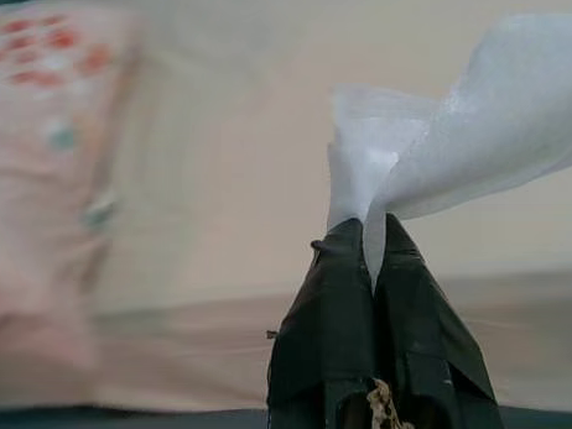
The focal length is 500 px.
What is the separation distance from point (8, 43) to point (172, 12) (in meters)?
0.35

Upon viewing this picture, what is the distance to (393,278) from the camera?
0.246 feet

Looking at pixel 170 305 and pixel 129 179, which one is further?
pixel 129 179

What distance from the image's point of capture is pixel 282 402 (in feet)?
0.21

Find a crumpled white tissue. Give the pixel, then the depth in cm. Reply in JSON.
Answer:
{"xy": [498, 126], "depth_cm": 8.2}

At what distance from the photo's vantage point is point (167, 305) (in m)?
0.48

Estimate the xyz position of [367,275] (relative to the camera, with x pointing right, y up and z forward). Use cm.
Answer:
(1.3, -0.9, 7.8)

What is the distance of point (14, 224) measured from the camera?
0.42 meters

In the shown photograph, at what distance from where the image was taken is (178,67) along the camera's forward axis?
77.0 centimetres

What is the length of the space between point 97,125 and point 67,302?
23.1 cm

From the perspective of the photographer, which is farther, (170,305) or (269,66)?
(269,66)

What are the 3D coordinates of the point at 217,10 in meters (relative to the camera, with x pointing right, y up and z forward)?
(-0.119, 0.354, 0.848)

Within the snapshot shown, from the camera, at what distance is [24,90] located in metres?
0.52

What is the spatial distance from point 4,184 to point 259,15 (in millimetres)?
533

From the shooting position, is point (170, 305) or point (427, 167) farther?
point (170, 305)

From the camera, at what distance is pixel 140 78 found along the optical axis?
0.76 m

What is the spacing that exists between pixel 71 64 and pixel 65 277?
0.892 ft

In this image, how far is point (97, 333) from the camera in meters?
0.48
